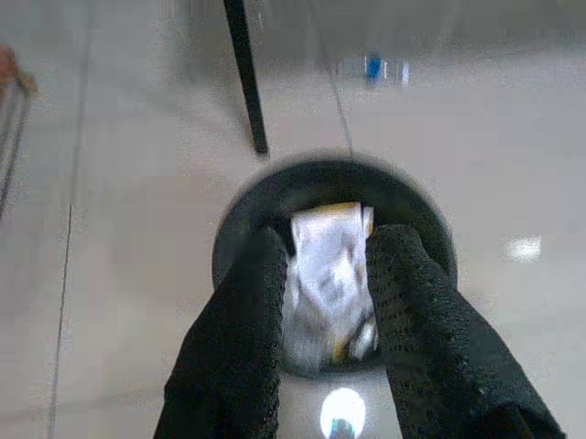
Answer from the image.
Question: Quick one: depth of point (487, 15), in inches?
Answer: 32.8

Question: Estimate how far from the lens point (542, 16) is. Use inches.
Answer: 32.7

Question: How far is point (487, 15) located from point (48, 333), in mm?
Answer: 1074

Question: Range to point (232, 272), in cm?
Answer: 7.9

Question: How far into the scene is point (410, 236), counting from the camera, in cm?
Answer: 8.9

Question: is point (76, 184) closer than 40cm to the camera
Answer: no

